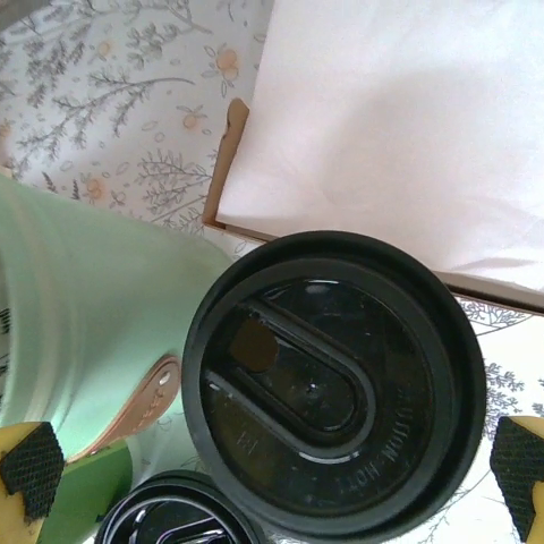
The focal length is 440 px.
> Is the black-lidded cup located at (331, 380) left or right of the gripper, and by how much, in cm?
1.4 cm to the right
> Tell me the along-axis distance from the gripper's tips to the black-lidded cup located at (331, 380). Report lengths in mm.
23 mm
